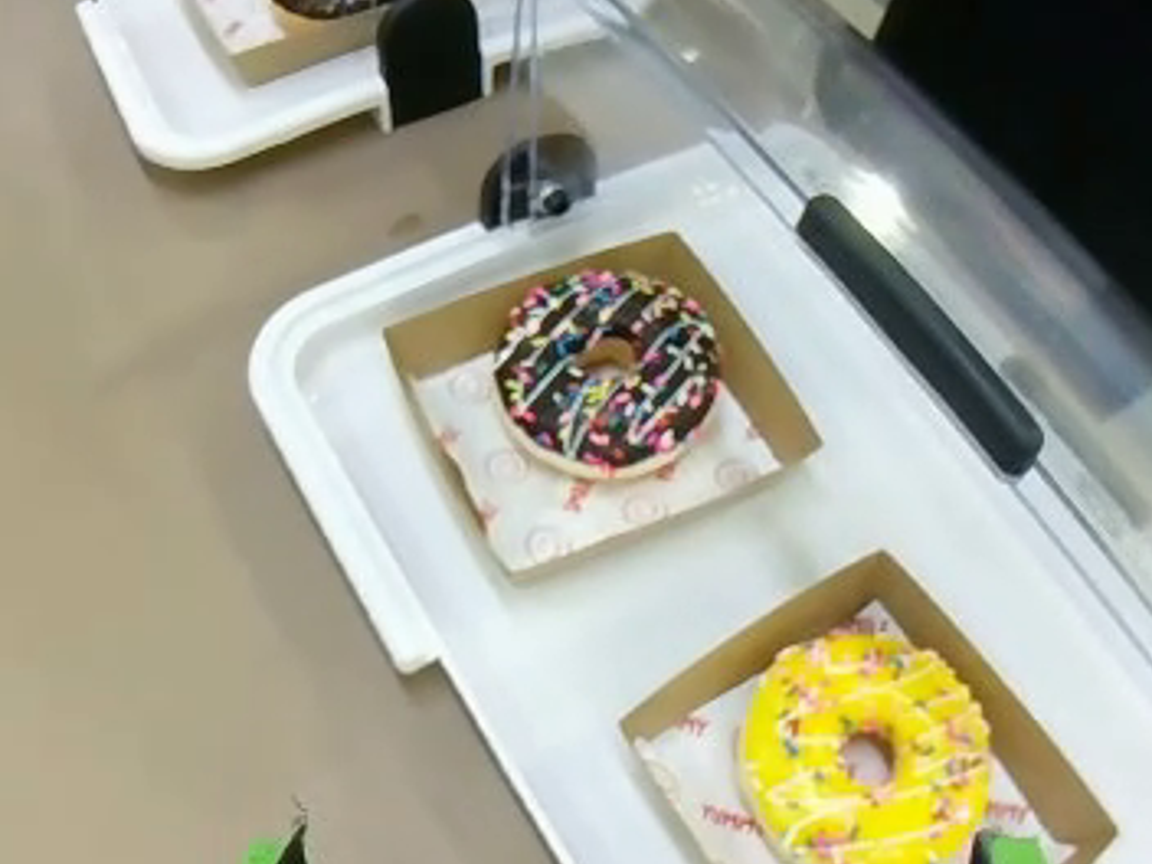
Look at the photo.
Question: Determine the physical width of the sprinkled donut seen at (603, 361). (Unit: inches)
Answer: 3.6

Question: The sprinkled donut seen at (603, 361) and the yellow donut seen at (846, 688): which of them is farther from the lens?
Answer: sprinkled donut

